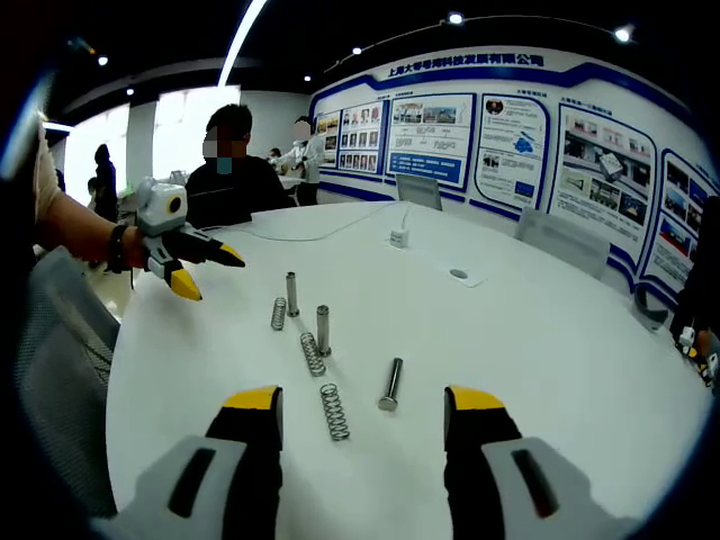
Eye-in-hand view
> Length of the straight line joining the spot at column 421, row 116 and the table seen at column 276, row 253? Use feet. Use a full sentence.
The Euclidean distance from the spot at column 421, row 116 to the table seen at column 276, row 253 measures 8.5ft.
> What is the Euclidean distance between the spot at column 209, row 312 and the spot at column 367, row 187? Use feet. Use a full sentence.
distance from the spot at column 209, row 312 to the spot at column 367, row 187 is roughly 10.8ft
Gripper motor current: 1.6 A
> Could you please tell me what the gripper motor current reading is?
The gripper motor current reading is 1.6 A.
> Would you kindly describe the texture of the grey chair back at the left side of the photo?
The grey chair back has a fine mesh texture.
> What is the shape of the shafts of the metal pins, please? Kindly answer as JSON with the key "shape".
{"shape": "cylindrical"}
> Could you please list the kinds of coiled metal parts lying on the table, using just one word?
Springs
